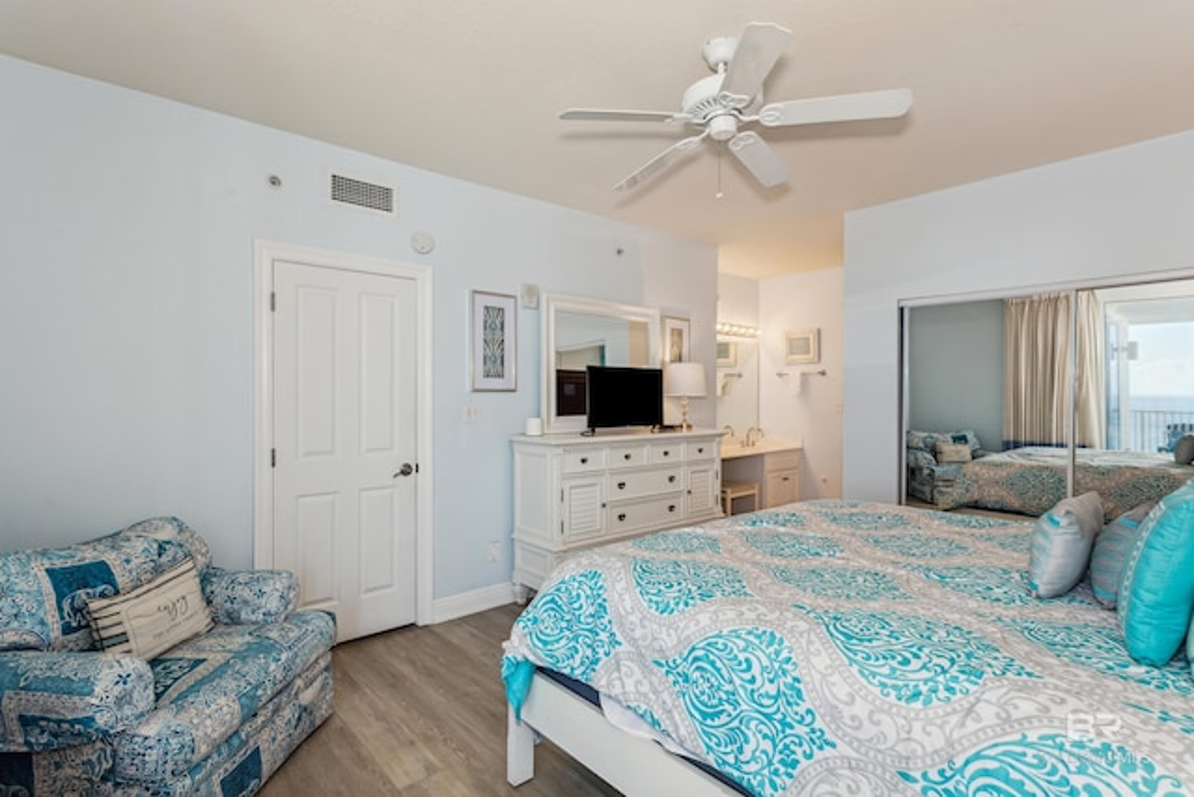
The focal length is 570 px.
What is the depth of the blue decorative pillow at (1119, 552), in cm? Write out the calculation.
Opposite edges: (1146, 502), (1105, 609)
Real size ≈ 30.5 cm
Size in the image = √((1146 - 1105)² + (609 - 502)²) = 115 px
Depth = focal length × real size / size in the image = 570 × 30.5 / 115 = 151.2 cm
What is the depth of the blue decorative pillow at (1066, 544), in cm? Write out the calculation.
Opposite edges: (1086, 492), (1046, 598)
Real size ≈ 31.3 cm
Size in the image = √((1086 - 1046)² + (598 - 492)²) = 113 px
Depth = focal length × real size / size in the image = 570 × 31.3 / 113 = 157.9 cm
